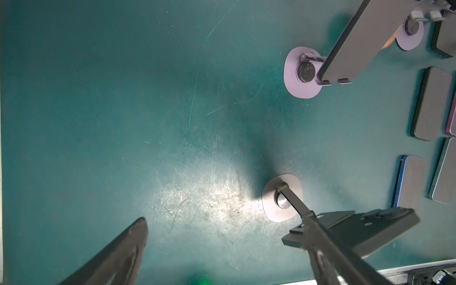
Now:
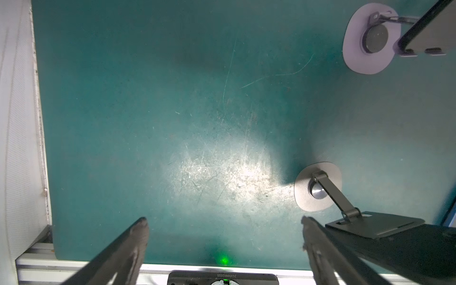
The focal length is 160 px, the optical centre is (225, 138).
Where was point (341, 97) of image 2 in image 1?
[289, 118]
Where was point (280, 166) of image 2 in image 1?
[247, 182]
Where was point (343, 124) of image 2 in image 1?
[295, 139]
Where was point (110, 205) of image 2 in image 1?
[75, 244]
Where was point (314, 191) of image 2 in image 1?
[280, 201]
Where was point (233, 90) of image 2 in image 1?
[197, 118]
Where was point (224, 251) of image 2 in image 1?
[202, 277]
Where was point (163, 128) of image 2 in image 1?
[133, 158]
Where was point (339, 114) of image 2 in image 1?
[290, 131]
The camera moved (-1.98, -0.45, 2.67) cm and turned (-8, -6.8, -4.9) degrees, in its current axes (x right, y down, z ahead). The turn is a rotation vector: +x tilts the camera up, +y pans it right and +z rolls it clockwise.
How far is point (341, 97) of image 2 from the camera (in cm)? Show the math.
Match in image 1: (289, 118)
Lens distortion: small
Without the rotation = (289, 118) rotated by (8, 6.8, 4.9) degrees = (317, 100)
Parallax in x = 317 - 341 = -24 px
Pixels from centre = 317 - 225 = 92 px
Depth = (focal length * move right - pixels from centre * move ahead) / parallax = (160 * (-1.98) - 92 * 2.67) / (-24) = (-316.8 - 245.64) / (-24) = -562.44 / (-24) = 23.4 cm
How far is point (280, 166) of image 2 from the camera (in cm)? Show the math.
Match in image 1: (247, 182)
Lens distortion: small
Without the rotation = (247, 182) rotated by (8, 6.8, 4.9) degrees = (263, 162)
Parallax in x = 263 - 280 = -17 px
Pixels from centre = 263 - 225 = 38 px
Depth = (focal length * move right - pixels from centre * move ahead) / parallax = (160 * (-1.98) - 38 * 2.67) / (-17) = (-316.8 - 101.46) / (-17) = -418.26 / (-17) = 24.6 cm
